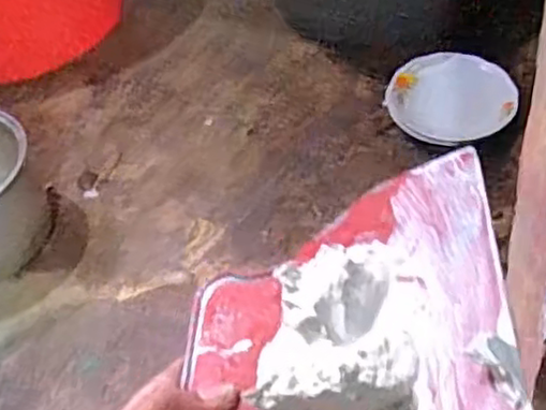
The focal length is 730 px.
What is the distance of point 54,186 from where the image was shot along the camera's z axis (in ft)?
4.010

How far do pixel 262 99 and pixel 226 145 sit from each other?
14.2cm

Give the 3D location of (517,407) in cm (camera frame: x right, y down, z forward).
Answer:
(7.3, 6.1, 20.8)

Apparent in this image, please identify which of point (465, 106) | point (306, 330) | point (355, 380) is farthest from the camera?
point (465, 106)

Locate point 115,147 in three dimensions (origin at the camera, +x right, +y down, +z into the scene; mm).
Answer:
(-248, -92, 1276)

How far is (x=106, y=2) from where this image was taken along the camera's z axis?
158.6 centimetres

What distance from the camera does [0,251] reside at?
45.58 inches

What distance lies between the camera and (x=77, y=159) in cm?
126.1

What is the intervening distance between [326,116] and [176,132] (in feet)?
0.835

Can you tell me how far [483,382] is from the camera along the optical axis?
22.1 centimetres

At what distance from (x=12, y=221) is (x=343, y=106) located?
1.819 ft

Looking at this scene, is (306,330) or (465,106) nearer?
(306,330)

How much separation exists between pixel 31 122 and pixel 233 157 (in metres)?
0.369

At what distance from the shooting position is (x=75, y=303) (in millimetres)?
1057

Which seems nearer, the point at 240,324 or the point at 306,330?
the point at 306,330

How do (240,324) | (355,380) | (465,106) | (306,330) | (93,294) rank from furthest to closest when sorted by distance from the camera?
1. (465,106)
2. (93,294)
3. (240,324)
4. (306,330)
5. (355,380)

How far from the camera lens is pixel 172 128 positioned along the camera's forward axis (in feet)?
4.266

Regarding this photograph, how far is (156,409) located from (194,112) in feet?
3.531

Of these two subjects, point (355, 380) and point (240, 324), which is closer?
point (355, 380)

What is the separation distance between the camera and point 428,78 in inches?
47.79

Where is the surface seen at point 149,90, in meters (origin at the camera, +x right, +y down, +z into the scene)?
(-0.210, -0.202, 1.383)

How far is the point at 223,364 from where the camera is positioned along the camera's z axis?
0.312m

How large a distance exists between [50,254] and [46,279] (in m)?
0.047
